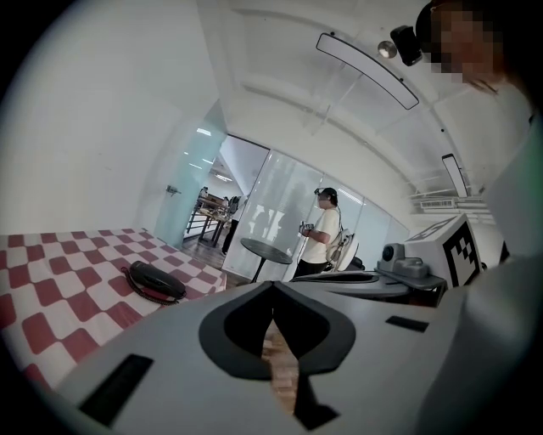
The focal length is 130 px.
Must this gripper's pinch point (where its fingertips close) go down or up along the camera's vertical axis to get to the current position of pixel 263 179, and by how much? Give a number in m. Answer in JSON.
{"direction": "up", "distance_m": 0.759}

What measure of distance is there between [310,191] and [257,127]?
5.276 ft

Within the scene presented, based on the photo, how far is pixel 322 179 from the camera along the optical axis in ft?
7.628

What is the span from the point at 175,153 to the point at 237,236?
159.4cm

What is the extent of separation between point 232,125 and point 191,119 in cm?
116.1

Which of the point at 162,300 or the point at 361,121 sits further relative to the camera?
the point at 361,121

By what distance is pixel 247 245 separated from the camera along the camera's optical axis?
5.418 ft

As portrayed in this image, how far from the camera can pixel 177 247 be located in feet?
6.659

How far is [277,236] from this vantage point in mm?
2313

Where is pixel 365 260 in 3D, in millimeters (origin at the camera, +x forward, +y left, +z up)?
(2486, -2173, -953)

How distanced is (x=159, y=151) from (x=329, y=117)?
9.417 feet

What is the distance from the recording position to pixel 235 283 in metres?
1.923

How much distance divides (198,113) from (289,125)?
1.693 meters

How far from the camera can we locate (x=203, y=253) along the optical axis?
2.483 meters

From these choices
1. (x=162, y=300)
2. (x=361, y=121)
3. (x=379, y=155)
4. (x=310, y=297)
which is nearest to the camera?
(x=310, y=297)

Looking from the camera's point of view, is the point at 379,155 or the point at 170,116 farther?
the point at 379,155

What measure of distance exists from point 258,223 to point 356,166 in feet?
7.865

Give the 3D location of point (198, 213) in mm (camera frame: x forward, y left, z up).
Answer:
(3004, 1817, 135)

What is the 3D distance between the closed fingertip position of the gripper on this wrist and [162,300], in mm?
399

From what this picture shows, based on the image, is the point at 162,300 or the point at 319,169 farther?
the point at 319,169

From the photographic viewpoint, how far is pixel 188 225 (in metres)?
2.846

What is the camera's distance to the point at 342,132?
2270 millimetres

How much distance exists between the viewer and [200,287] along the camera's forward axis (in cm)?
42.4

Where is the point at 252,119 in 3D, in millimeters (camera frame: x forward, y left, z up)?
(2112, 355, 1936)

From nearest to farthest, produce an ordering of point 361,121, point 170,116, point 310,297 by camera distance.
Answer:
point 310,297 < point 170,116 < point 361,121

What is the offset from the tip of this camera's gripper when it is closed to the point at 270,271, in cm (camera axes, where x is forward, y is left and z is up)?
(219.4, 1.7, -93.1)

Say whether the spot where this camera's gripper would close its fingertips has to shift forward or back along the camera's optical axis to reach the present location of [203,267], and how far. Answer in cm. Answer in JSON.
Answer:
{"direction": "forward", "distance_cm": 46.6}
